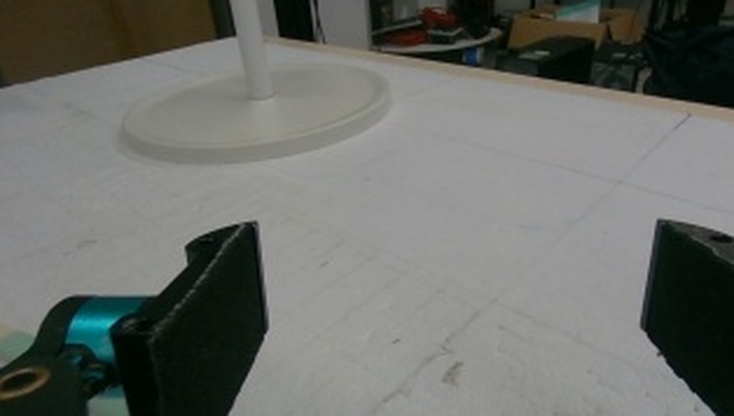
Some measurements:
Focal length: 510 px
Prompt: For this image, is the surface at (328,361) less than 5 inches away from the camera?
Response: no

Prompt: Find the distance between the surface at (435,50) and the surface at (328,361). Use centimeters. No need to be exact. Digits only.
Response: 210

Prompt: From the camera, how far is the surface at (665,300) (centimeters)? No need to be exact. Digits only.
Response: 9

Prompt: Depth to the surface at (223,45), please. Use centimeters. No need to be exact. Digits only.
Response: 69

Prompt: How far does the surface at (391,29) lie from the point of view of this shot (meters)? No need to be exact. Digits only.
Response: 2.29

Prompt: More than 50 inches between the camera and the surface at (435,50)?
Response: yes

